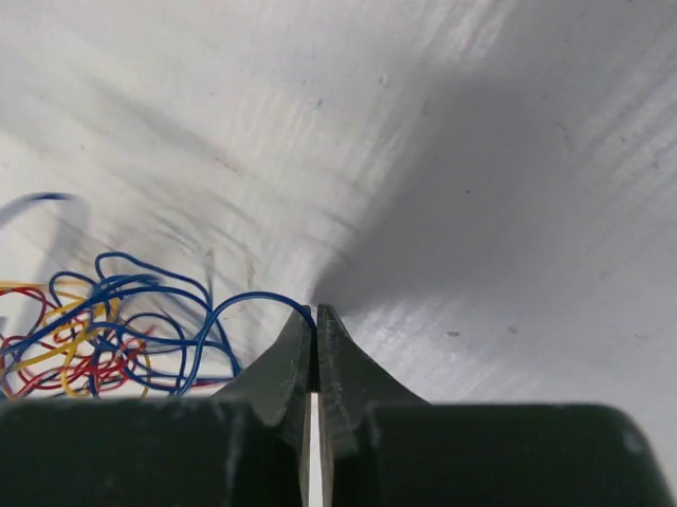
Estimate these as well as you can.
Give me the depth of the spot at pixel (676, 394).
about 125 mm
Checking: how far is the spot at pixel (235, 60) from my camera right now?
about 120 mm
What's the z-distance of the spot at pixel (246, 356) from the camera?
about 183 mm
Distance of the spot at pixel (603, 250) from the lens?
about 112 mm
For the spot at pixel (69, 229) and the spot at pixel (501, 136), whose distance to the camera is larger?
the spot at pixel (69, 229)
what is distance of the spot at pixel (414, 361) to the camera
about 152 mm
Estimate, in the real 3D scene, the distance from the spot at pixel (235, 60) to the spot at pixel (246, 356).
about 113 mm
